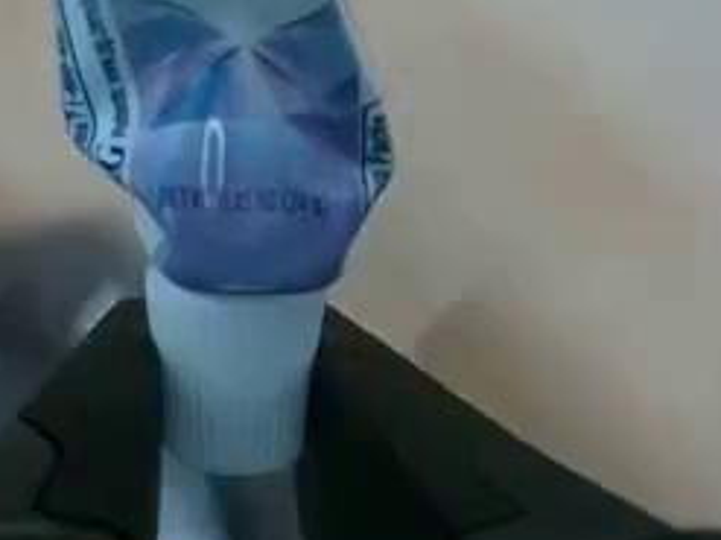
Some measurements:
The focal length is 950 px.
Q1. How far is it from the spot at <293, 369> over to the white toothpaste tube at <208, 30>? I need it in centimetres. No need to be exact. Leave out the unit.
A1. 3

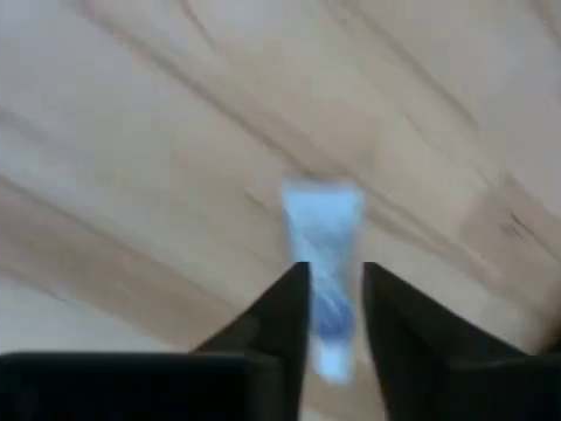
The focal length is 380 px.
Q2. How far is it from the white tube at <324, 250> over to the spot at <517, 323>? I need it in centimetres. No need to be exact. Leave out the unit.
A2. 14

